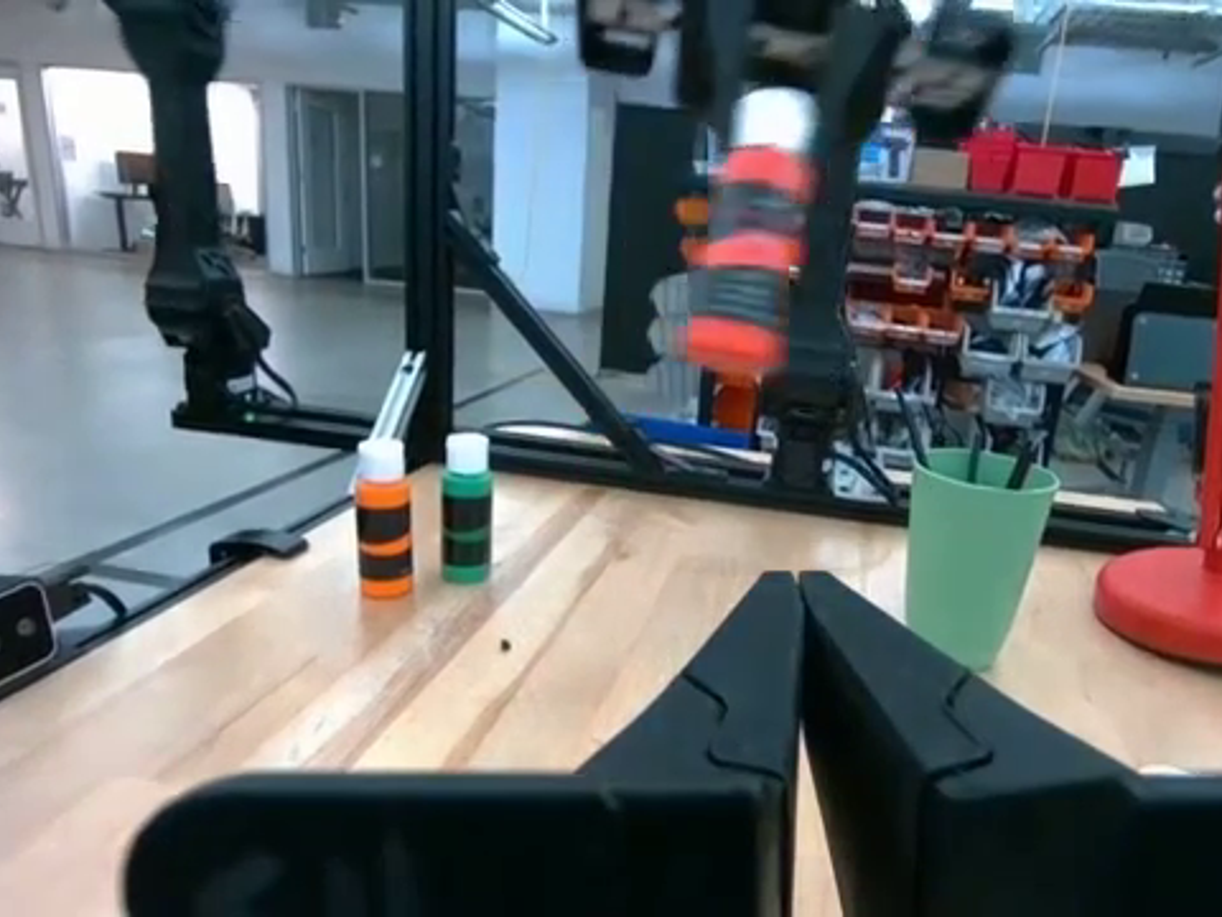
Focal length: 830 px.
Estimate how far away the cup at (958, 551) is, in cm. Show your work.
Actual size ≈ 7.2 cm
Opposite edges: (909, 536), (1028, 574)
Apparent size = √((1028 - 909)² + (574 - 536)²) = 125 px
Depth = focal length · actual size / apparent size = 830 · 7.2 / 125 = 47.8 cm
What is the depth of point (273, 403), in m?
0.862
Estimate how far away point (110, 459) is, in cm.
304.0
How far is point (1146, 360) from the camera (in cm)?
207.3
